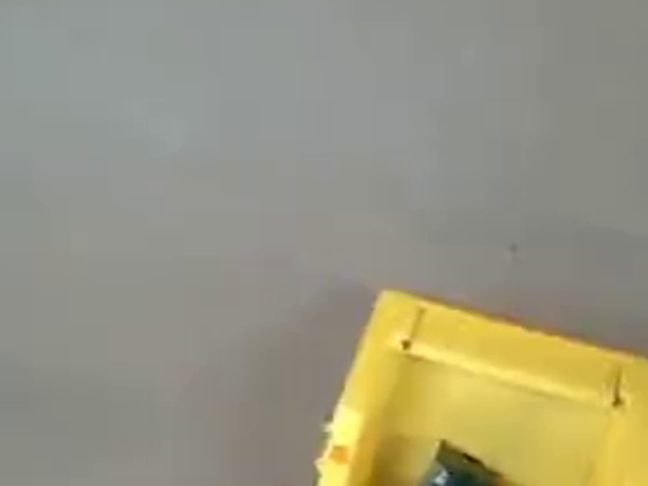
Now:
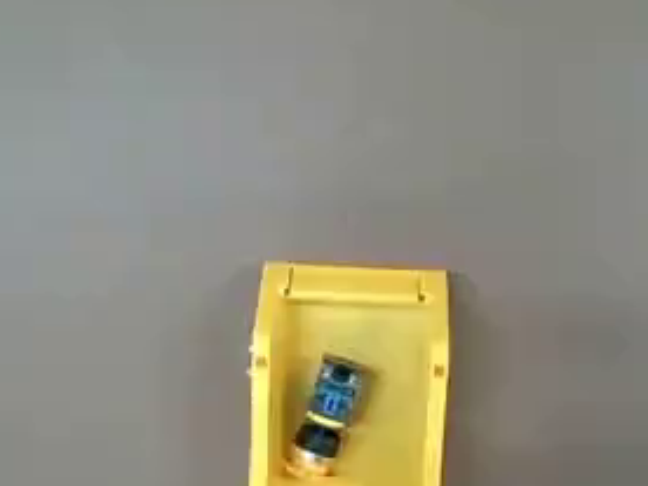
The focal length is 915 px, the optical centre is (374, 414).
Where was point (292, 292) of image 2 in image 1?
[414, 346]
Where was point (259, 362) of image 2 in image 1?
[336, 453]
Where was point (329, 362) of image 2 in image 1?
[447, 462]
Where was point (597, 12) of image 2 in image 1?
out of view
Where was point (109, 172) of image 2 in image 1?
[181, 103]
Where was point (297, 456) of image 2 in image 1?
out of view
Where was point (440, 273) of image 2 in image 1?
out of view
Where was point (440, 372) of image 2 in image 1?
out of view
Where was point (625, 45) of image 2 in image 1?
out of view
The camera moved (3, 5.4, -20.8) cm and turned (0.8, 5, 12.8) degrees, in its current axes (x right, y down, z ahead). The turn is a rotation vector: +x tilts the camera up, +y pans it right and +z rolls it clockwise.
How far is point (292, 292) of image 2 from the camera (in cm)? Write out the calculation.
In image 1: (414, 346)
Lens distortion: small
With the camera's turn undone = (414, 346) rotated by (-0.8, -5, -12.8) degrees = (320, 360)
Disparity in y = 360 - 292 = 68 px
Pixels from centre = 360 - 414 = -54 px
Depth = (focal length * move down - pixels from centre * move ahead) / disparity = (915 * 5.4 - (-54) * (-20.8)) / 68 = (4941 - 1123.2) / 68 = 3817.8 / 68 = 56.1 cm
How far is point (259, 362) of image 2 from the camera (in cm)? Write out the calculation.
In image 1: (336, 453)
Lens distortion: small
With the camera's turn undone = (336, 453) rotated by (-0.8, -5, -12.8) degrees = (267, 482)
Disparity in y = 482 - 362 = 120 px
Pixels from centre = 482 - 414 = 68 px
Depth = (focal length * move down - pixels from centre * move ahead) / disparity = (915 * 5.4 - 68 * (-20.8)) / 120 = (4941 - (-1414.4)) / 120 = 6355.4 / 120 = 53.0 cm
